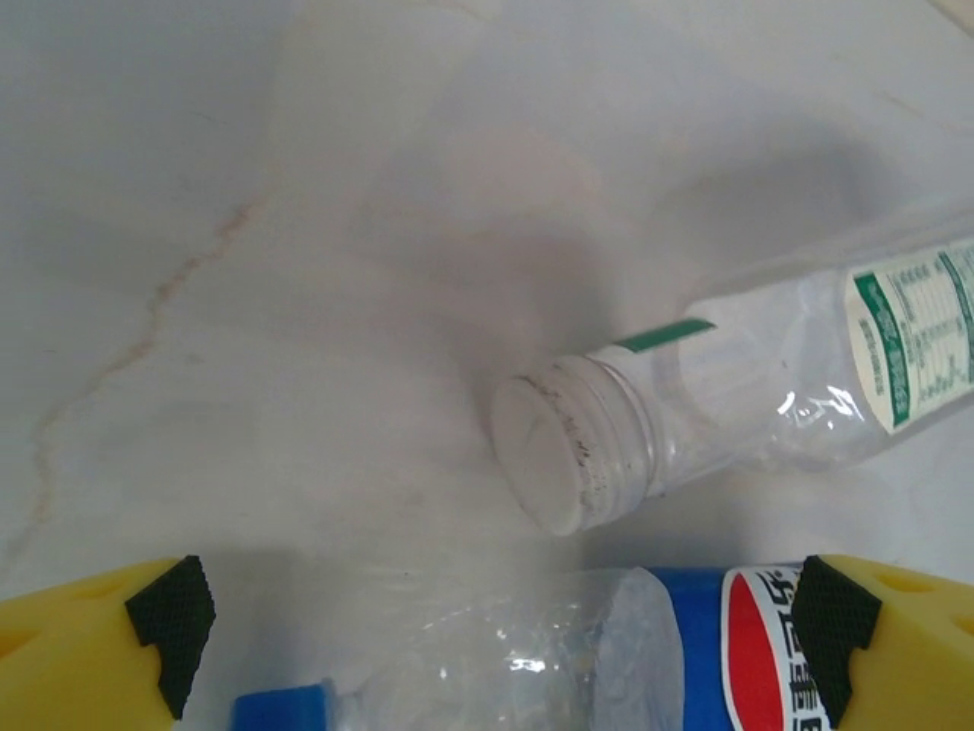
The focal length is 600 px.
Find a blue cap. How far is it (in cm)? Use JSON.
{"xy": [296, 708], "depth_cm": 11.2}
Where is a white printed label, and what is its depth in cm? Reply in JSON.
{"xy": [907, 305], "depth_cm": 15.2}
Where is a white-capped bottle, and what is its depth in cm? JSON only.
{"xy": [802, 372], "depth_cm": 14.6}
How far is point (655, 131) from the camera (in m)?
0.21
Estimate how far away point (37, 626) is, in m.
0.07
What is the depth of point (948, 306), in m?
0.16
